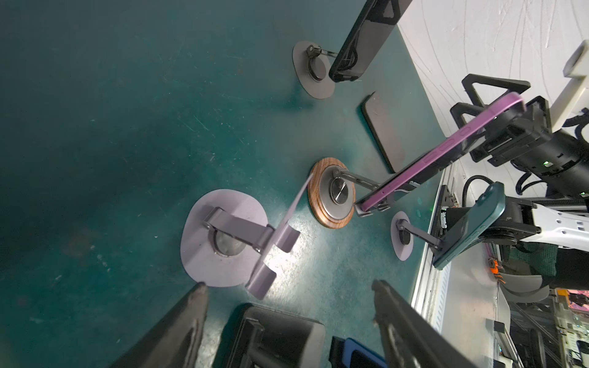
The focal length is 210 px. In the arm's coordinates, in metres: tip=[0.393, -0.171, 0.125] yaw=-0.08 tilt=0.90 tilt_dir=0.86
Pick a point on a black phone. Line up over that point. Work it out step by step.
Black phone: pixel (381, 13)
Going straight down, the gripper lands at: (212, 265)
Offset right in the image ~ 0.122 m
Offset up in the image ~ 0.234 m
Image right, in the arm's axes = (cos(yaw), sin(yaw)) = (cos(-0.08), sin(-0.08)) = (0.997, -0.080)
Image up, in the arm's axes = (-sin(yaw), cos(yaw)) = (0.080, 0.997)
Move = offset right * image right + offset up * image up = 0.122 * (0.997, -0.080) + 0.234 * (0.080, 0.997) = (0.140, 0.224) m
Target = tip + move = (0.393, -0.171) + (0.140, 0.224) = (0.533, 0.053) m
Length of the move = sqrt(0.140**2 + 0.224**2) = 0.264 m
Lined up before moving (within 0.02 m)? 0.264 >= 0.02, so no
